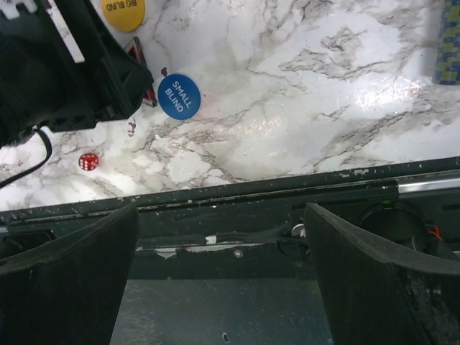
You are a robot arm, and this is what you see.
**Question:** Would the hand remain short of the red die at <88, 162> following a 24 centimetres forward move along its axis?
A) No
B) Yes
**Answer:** A)

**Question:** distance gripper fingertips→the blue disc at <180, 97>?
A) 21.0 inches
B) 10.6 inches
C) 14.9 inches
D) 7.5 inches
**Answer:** D)

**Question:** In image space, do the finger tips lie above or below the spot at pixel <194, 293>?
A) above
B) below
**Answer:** A)

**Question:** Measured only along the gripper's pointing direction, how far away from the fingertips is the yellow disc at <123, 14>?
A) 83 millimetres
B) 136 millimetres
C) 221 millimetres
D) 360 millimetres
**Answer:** C)

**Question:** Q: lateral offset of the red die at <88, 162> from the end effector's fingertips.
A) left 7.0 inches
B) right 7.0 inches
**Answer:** A)

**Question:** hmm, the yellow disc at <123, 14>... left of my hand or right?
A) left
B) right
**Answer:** A)

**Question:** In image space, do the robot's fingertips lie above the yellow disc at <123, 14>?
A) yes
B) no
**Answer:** B)

